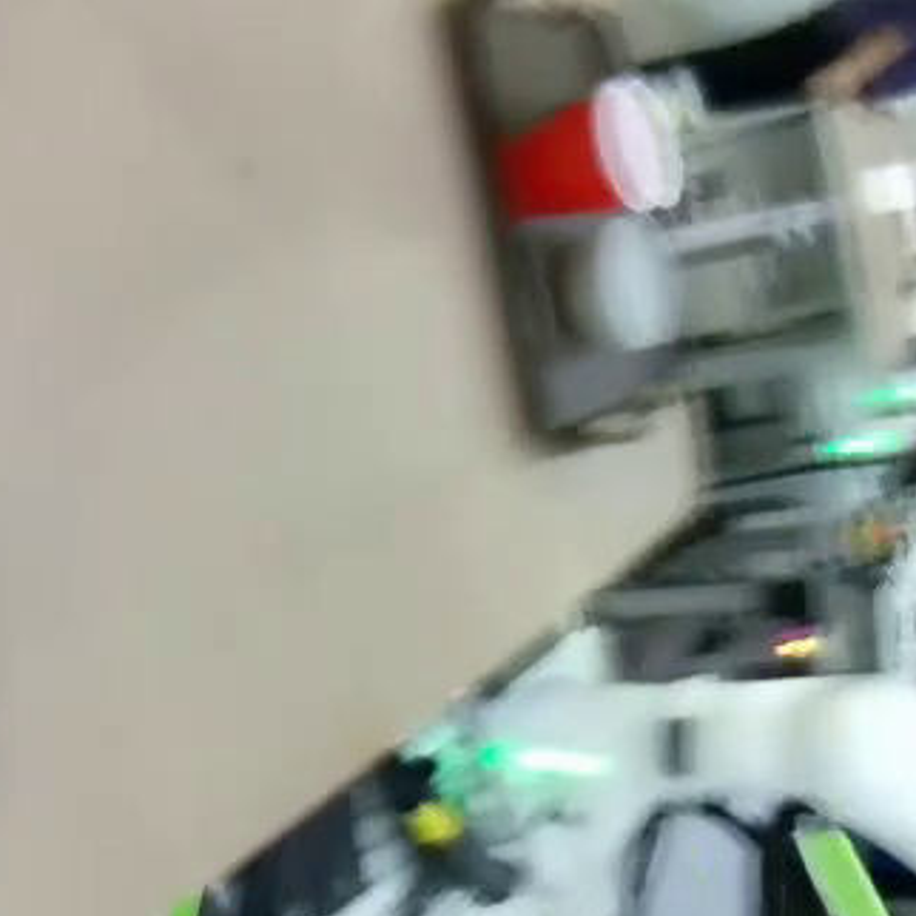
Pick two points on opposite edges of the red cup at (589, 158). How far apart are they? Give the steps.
Actual span ≈ 8.5 cm
Edge pixels: (585, 100), (593, 211)
Span in pixels = √((593 - 585)² + (211 - 100)²) = 111 px
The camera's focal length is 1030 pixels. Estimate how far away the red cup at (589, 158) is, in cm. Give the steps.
Depth = focal length · actual span / span in pixels = 1030 · 8.5 / 111 = 78.9 cm
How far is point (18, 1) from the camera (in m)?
0.43
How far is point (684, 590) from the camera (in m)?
2.67
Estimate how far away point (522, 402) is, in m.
0.79
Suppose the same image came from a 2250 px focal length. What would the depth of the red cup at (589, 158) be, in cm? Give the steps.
Depth = focal length · actual span / span in pixels = 2250 · 8.5 / 111 = 172.3 cm
